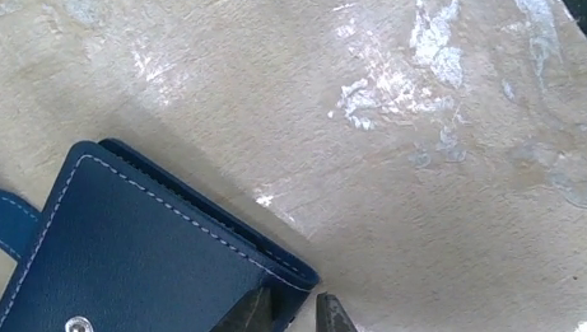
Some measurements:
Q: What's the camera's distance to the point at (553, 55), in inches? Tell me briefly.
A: Relative to the camera, the point at (553, 55) sits at a depth of 5.0 inches.
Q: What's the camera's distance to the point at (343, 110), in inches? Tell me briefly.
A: Relative to the camera, the point at (343, 110) sits at a depth of 5.7 inches.
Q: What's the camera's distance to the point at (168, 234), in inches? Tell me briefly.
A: Relative to the camera, the point at (168, 234) sits at a depth of 5.9 inches.
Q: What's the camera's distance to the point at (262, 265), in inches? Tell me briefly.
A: Relative to the camera, the point at (262, 265) sits at a depth of 5.8 inches.
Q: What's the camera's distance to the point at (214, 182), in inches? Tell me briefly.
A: Relative to the camera, the point at (214, 182) sits at a depth of 6.4 inches.
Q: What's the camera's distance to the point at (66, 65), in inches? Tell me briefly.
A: Relative to the camera, the point at (66, 65) sits at a depth of 6.8 inches.
